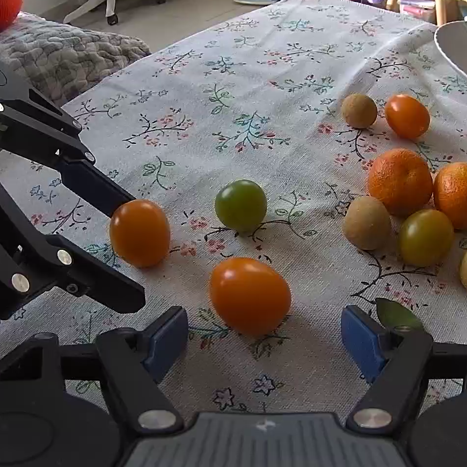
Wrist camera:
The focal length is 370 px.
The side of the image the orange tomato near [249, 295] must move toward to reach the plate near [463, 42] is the right.
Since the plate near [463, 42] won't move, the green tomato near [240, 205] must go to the right in the image to meet it.
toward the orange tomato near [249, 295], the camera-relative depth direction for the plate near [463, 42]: closer
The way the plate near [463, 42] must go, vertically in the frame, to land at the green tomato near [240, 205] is down.
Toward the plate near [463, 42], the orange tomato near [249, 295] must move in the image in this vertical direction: up.
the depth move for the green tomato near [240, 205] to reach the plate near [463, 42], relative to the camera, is farther
